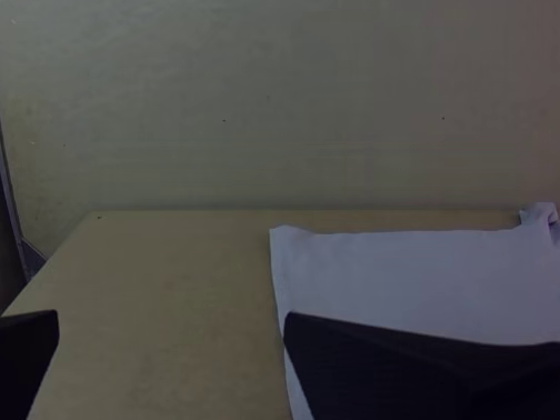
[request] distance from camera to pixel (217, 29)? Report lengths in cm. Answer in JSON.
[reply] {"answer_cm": 50.2}
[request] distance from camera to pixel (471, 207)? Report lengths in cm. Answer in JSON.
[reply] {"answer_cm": 64.4}
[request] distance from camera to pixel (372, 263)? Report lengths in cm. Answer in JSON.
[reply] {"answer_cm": 42.5}
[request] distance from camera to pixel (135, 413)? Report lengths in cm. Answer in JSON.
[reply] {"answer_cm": 21.7}
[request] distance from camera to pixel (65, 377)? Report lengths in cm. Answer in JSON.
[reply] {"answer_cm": 23.2}
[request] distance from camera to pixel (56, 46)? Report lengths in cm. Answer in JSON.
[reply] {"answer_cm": 46.9}
